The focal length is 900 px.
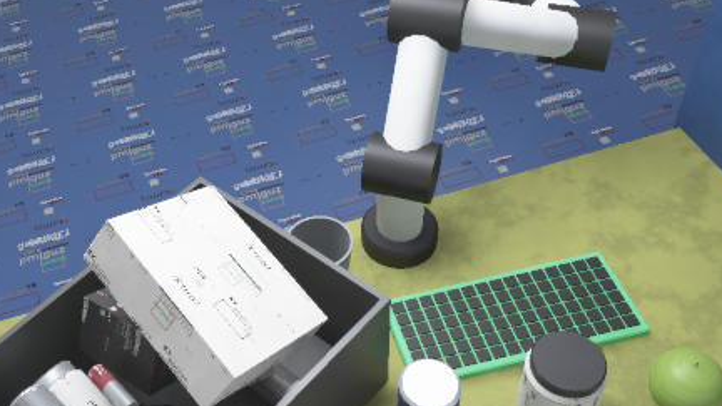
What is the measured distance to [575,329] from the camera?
1163mm

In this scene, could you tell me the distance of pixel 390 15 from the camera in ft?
3.617

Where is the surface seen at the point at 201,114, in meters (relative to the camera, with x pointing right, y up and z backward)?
(-0.478, 0.266, -2.664)

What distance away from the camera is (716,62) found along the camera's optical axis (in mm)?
1310

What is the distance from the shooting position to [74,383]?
957 mm

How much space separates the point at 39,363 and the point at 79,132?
1699 mm

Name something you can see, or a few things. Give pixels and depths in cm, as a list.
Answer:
- keyboard (513, 314): 117.7 cm
- battery (112, 391): 96.4 cm

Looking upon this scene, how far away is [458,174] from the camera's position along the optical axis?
249.1 cm

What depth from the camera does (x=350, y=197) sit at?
95.81 inches

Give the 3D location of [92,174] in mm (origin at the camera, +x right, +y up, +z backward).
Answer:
(-764, 80, -2495)

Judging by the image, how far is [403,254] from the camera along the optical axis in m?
1.221

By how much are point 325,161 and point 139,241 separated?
1652mm

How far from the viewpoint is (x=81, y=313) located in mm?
1049
